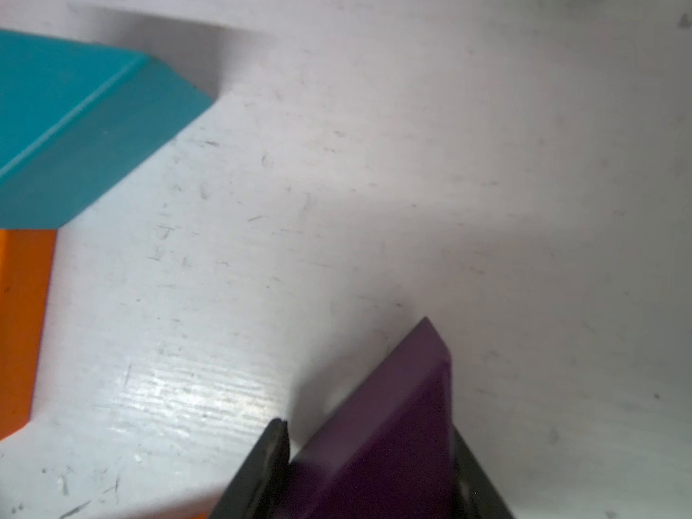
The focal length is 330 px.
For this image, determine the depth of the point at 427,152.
I'd estimate 9.3 centimeters.
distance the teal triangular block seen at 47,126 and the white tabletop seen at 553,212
Looks like 12.6 centimeters.
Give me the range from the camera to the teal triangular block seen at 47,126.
That's 7.0 centimeters.
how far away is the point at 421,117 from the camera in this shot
9.3 centimeters, roughly.
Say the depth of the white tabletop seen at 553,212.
Close to 9.3 centimeters.
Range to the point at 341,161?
Maybe 9.5 centimeters.
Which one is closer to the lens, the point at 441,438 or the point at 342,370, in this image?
I'd say the point at 441,438.
